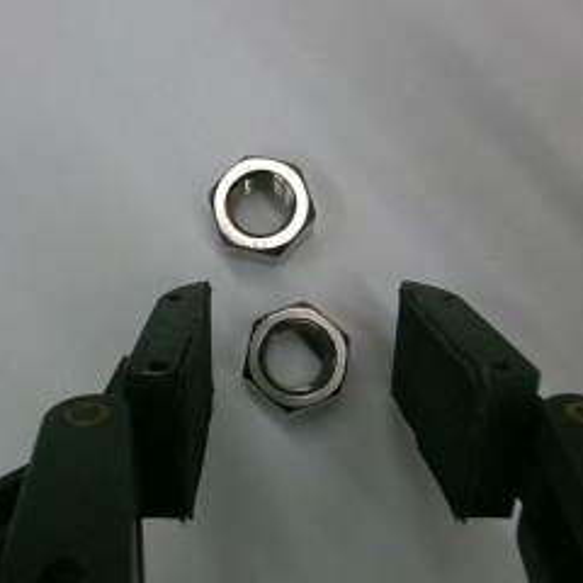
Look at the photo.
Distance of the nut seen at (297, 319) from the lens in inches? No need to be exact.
4 inches.

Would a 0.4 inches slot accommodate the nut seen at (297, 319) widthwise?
No.

